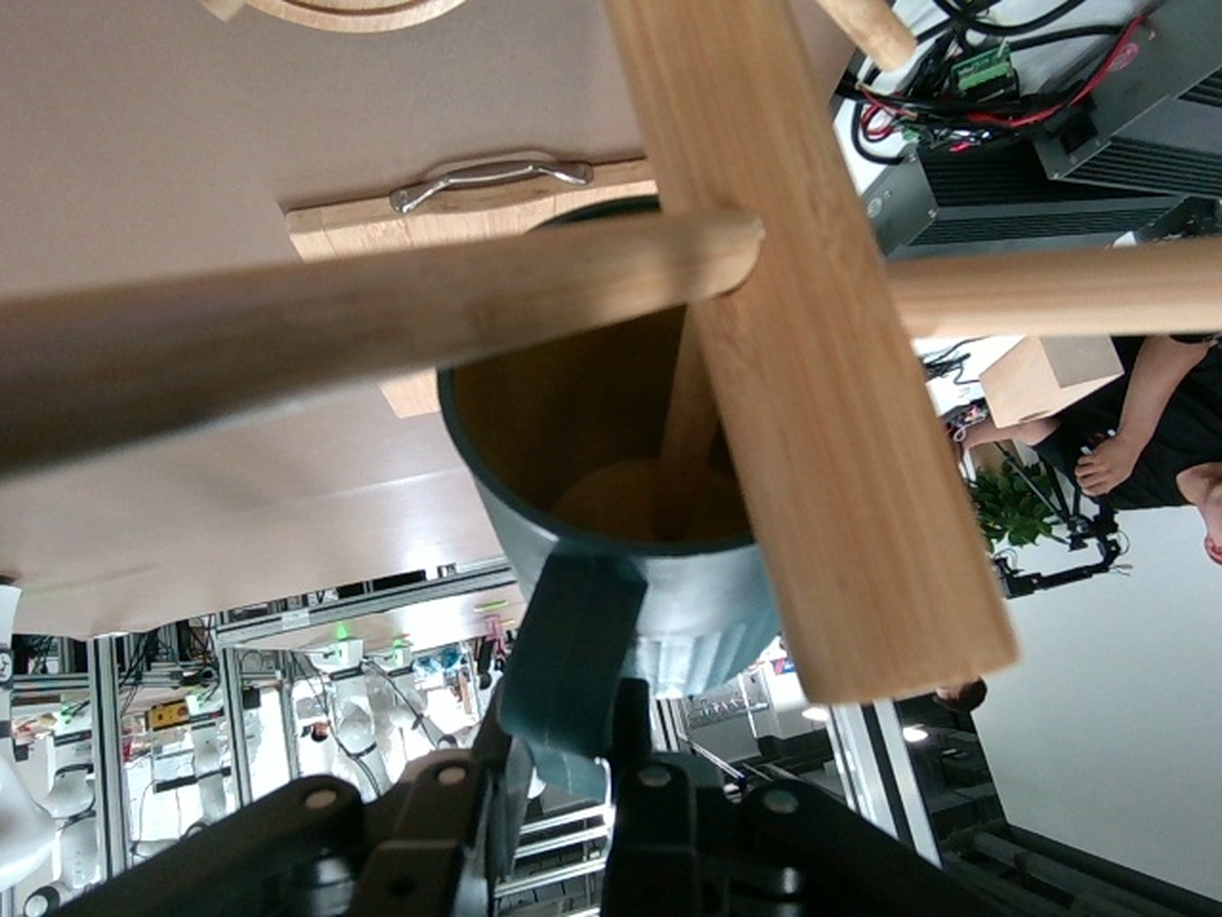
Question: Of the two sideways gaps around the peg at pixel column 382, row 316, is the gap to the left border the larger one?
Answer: No.

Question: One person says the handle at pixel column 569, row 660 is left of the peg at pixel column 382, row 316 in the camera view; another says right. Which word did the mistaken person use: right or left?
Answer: Left.

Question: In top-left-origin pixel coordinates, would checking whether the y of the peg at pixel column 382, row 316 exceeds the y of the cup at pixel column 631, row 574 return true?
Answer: No.

